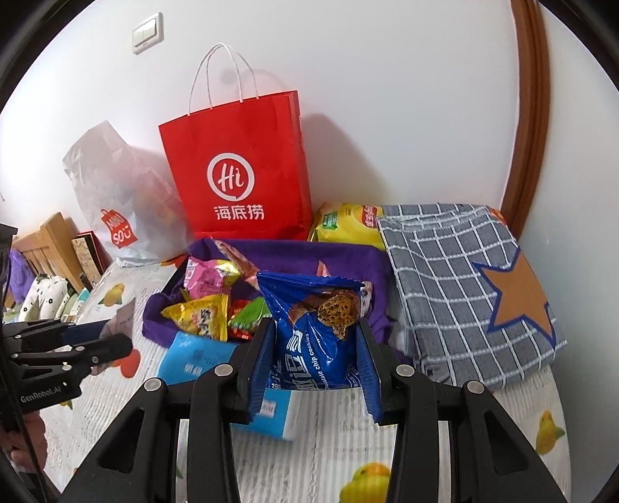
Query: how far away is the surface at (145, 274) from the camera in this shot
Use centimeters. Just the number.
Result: 43
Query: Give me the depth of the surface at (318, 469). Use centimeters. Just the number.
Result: 17
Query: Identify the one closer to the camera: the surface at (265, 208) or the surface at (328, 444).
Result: surface at (328, 444)
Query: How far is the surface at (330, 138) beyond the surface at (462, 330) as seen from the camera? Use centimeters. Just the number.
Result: 16
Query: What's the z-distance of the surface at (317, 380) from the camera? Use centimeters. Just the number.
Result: 10
